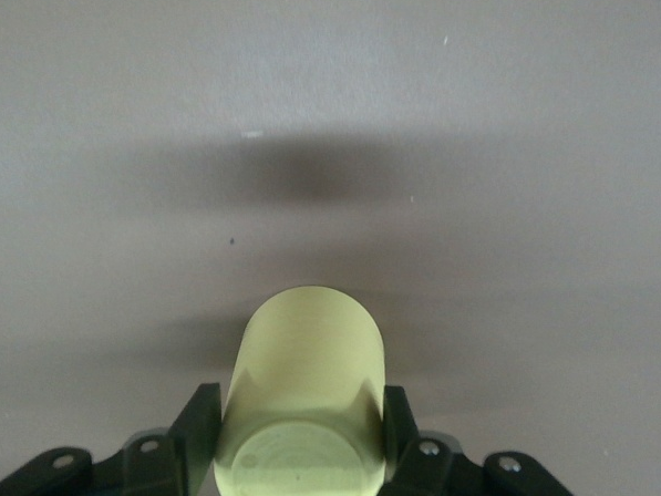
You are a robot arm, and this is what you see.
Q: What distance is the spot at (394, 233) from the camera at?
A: 20.4 centimeters
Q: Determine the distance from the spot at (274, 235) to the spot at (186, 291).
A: 5.2 centimeters
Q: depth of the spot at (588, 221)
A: 20.3 centimeters
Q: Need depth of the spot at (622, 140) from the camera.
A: 19.4 centimeters
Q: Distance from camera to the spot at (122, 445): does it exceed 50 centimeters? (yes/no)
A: no
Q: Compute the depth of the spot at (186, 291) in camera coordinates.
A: 21.0 centimeters
